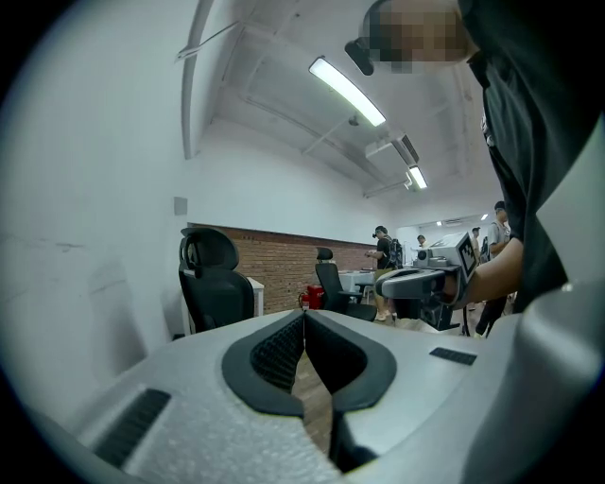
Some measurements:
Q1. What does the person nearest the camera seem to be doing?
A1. They seem to be holding or operating a handheld gripper device in an office-like room.

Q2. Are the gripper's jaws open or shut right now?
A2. The gripper looks closed, with its two jaw tips meeting at the far end.

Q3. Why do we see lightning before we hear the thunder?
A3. Light travels much faster than sound, so the flash reaches us first.

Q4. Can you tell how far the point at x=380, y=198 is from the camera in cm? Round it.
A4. 482 cm

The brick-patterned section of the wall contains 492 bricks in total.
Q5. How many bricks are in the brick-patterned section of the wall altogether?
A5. 492 bricks

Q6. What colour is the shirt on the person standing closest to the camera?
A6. Black

